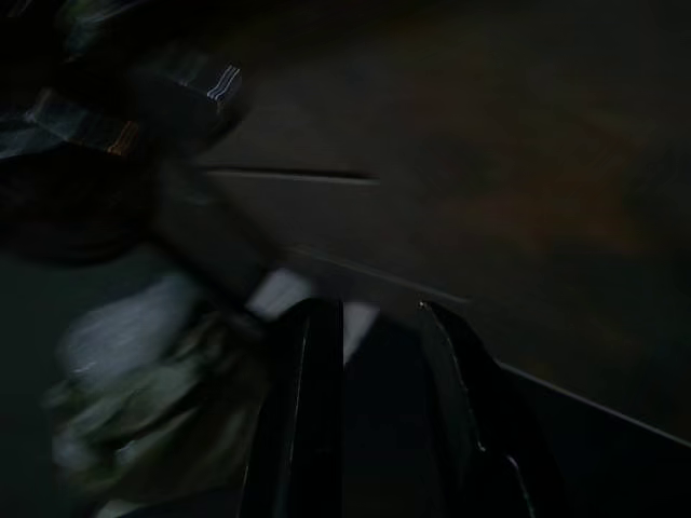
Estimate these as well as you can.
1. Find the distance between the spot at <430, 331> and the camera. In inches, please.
Depth: 3.8 in.
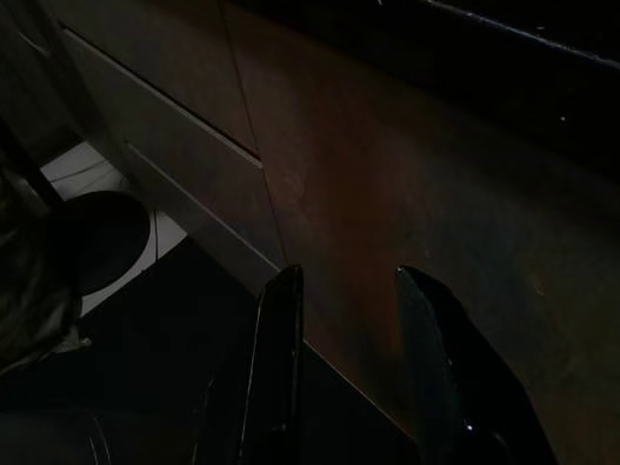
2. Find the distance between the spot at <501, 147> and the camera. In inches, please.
Depth: 9.4 in.
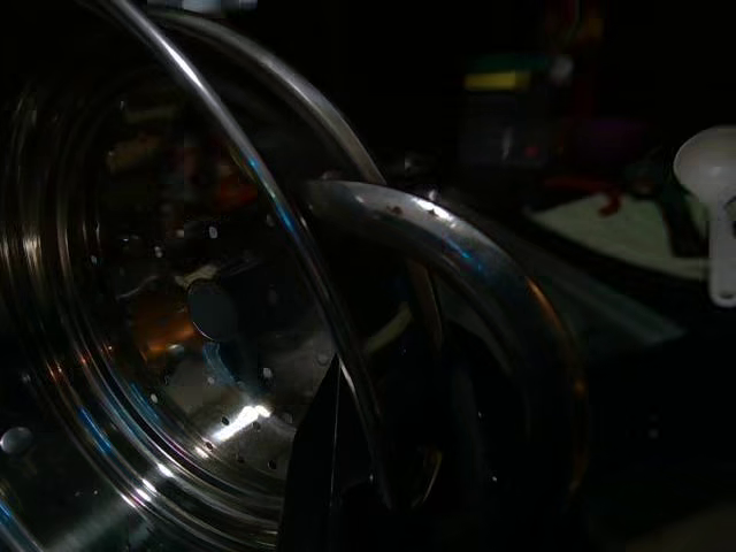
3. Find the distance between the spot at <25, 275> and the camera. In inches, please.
Depth: 6.2 in.
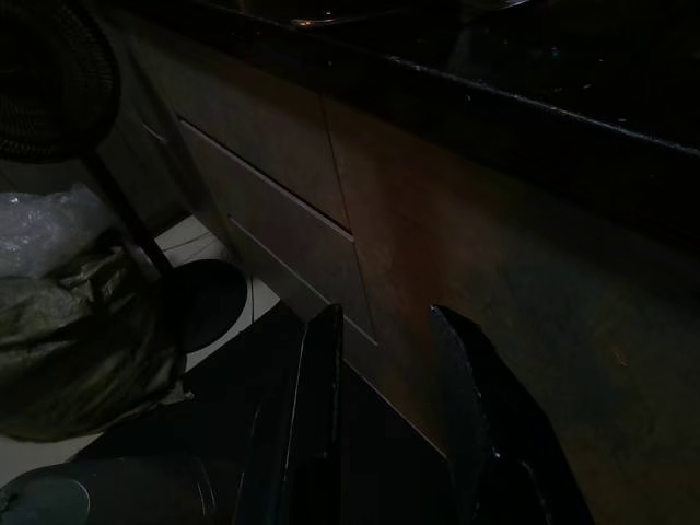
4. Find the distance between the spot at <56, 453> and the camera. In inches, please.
Depth: 39.4 in.
